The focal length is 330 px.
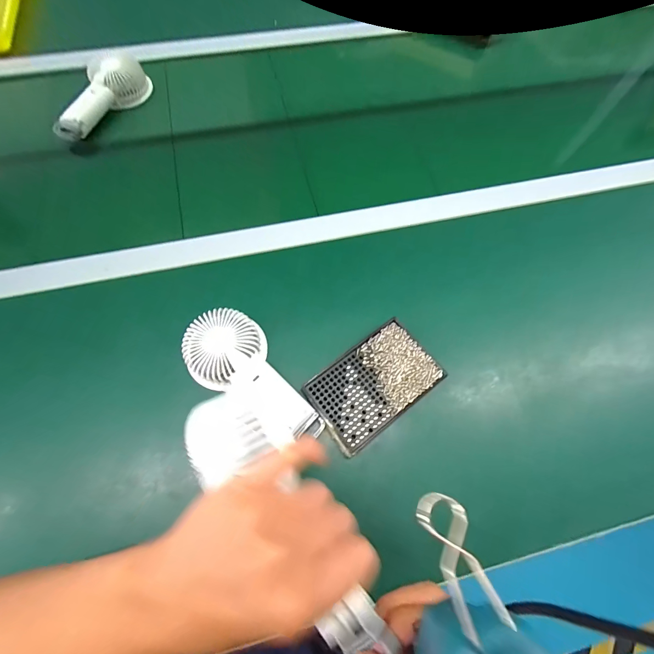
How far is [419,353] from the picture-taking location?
1.194 feet

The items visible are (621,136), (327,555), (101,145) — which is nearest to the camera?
(327,555)

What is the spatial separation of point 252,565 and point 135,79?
0.72m

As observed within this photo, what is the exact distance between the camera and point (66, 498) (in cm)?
72.5

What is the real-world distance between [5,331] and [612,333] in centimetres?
80.2

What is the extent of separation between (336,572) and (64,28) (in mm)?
1197

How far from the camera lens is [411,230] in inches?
19.92

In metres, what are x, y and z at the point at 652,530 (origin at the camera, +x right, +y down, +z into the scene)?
(0.978, 0.613, 0.981)

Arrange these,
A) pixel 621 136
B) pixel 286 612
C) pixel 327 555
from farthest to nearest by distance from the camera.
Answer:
pixel 621 136 → pixel 327 555 → pixel 286 612

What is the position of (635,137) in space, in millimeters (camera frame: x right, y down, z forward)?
(1502, -922, 1590)

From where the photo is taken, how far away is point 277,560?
159mm

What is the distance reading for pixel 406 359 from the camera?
0.36 metres

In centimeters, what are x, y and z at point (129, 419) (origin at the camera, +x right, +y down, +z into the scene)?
(-43.0, 20.2, 70.9)

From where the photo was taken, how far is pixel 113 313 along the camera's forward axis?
471 millimetres

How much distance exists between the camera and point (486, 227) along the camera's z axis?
1.669 feet

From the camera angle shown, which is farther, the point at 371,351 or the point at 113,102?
the point at 113,102

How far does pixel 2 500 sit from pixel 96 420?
0.702 ft

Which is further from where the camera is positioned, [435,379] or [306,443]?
[435,379]

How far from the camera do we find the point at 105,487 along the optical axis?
2.547 ft

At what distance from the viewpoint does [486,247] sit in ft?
1.69

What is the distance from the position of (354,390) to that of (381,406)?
3.3cm

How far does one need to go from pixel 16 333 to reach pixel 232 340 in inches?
13.35
